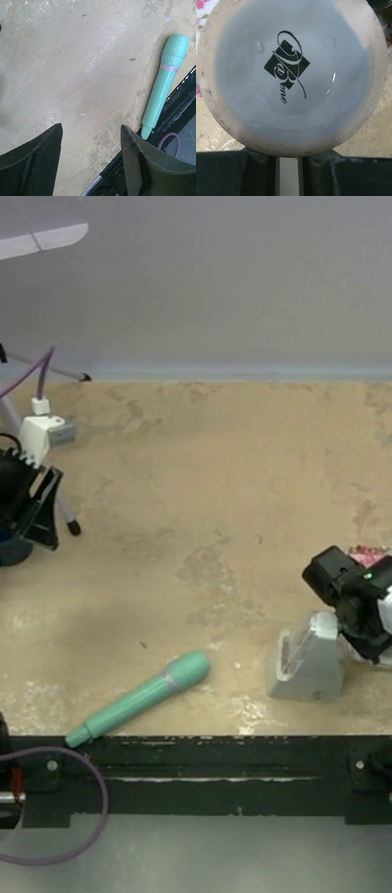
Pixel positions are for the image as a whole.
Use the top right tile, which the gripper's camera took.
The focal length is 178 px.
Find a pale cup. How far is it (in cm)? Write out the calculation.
Position in the image: (290, 73)
Edge pixels: (199, 78), (384, 78)
Span in pixels = 384 - 199 = 185 px
Actual span ≈ 7.8 cm
Depth = focal length × actual span / span in pixels = 178 × 7.8 / 185 = 7.5 cm
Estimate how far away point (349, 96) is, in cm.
7.5
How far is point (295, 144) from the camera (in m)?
0.07
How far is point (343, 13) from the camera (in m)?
0.07
